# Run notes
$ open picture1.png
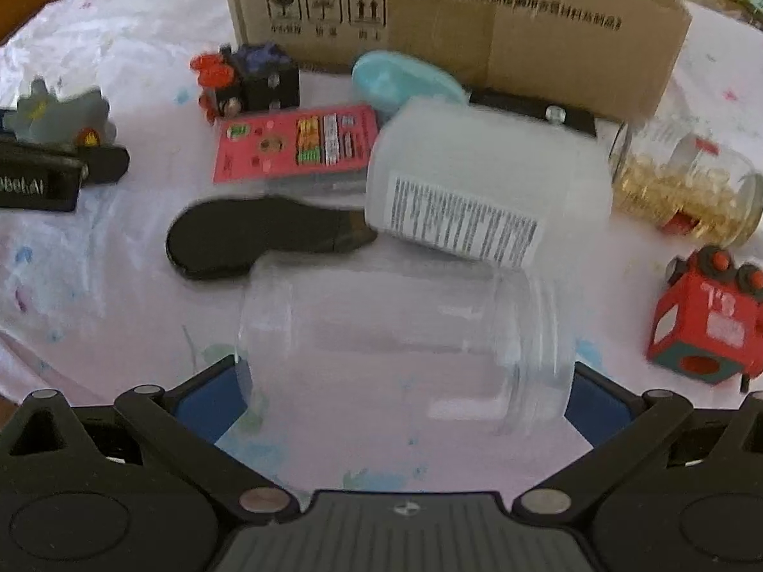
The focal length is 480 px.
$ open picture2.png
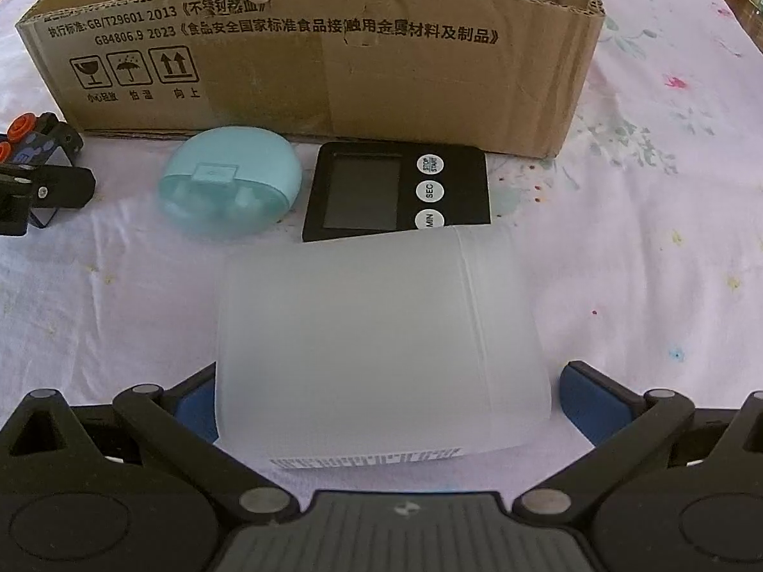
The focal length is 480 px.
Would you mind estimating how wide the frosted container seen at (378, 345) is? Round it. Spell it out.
six centimetres
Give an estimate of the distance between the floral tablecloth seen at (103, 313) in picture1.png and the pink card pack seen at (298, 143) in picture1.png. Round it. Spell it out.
twelve centimetres
